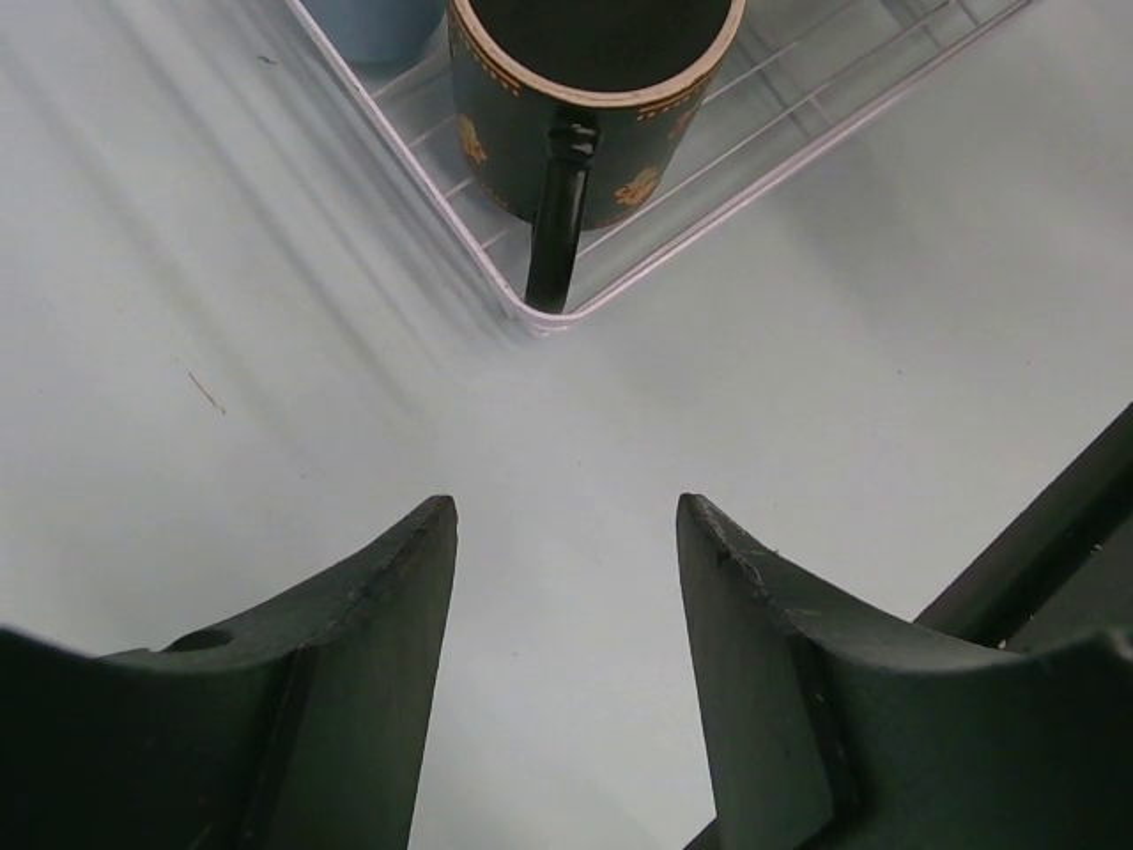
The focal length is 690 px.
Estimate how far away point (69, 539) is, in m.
0.310
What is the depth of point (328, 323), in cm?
33.4
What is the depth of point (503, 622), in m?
0.332
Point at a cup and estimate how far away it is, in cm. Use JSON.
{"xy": [367, 30], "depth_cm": 31.1}
